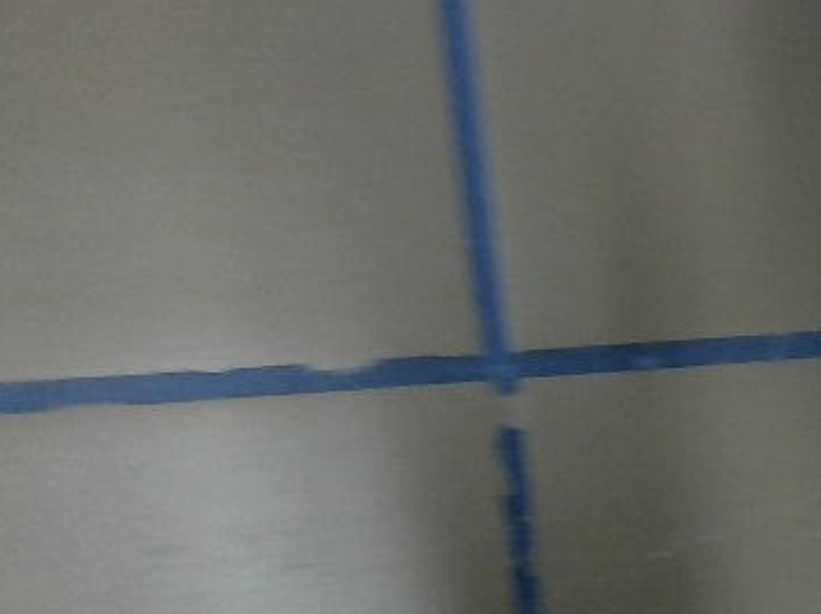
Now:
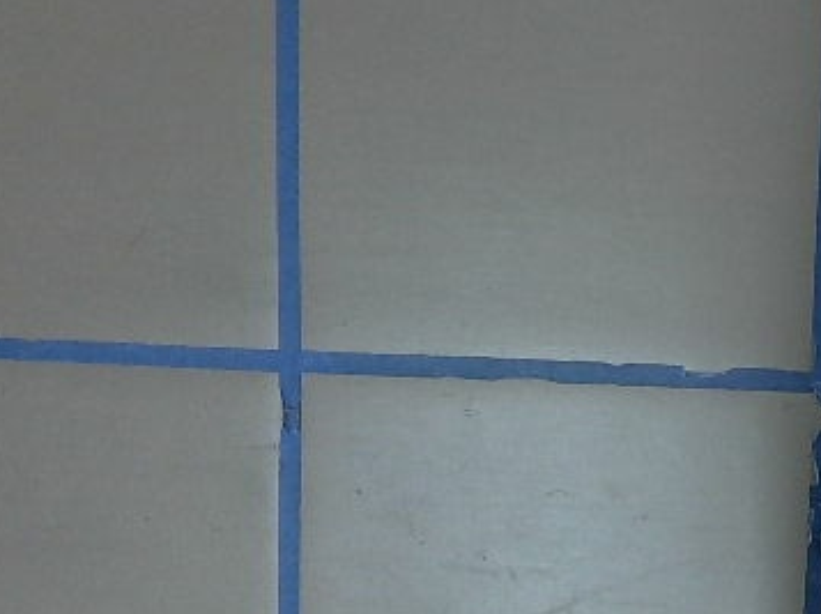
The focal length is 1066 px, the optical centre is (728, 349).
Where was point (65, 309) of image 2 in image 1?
out of view
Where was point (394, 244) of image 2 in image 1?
out of view
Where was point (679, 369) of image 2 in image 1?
[314, 372]
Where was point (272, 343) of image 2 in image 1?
out of view
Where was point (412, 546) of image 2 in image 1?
out of view
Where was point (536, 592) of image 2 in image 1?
out of view
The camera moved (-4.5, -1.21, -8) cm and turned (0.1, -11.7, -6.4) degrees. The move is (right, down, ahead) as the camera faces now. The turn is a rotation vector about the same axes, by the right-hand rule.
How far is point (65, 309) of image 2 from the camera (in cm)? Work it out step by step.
Match in image 1: out of view, so can't triangulate
Depth: about 47.9 cm
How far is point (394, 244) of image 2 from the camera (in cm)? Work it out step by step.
Match in image 1: out of view, so can't triangulate
Depth: about 47.4 cm
